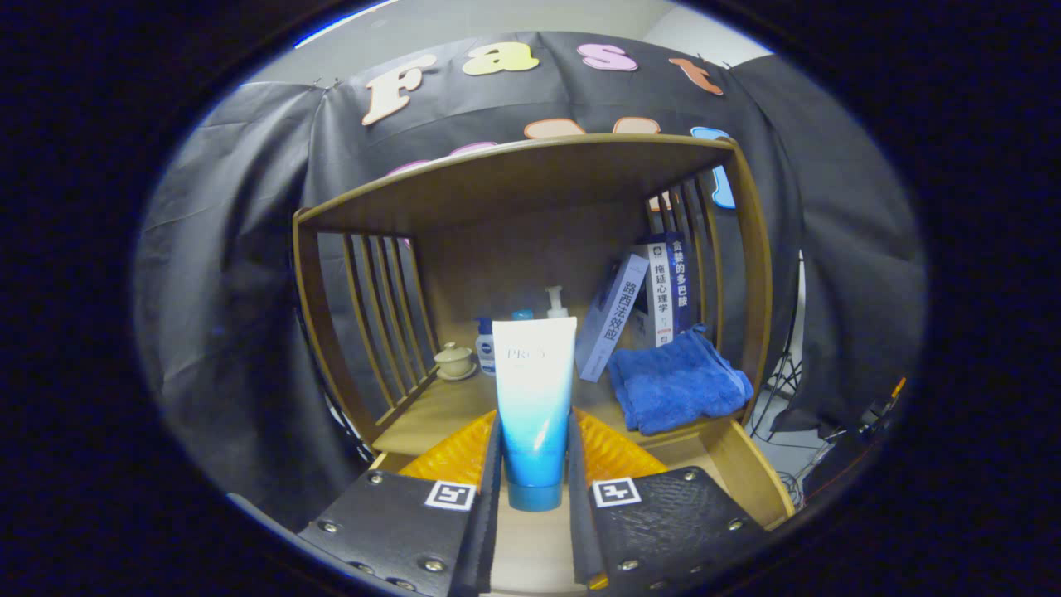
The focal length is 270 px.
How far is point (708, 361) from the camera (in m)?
0.315
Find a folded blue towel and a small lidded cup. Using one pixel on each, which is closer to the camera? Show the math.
Folded blue towel: at (675, 381), depth ≈ 29.9 cm
Small lidded cup: at (454, 361), depth ≈ 51.8 cm
Depths: 29.9 < 51.8
Answer: folded blue towel
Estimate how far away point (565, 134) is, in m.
0.548
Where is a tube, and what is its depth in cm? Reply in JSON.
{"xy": [535, 406], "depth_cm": 11.6}
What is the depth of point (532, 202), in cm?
46.5
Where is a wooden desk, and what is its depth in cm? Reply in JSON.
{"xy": [431, 414], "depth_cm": 39.9}
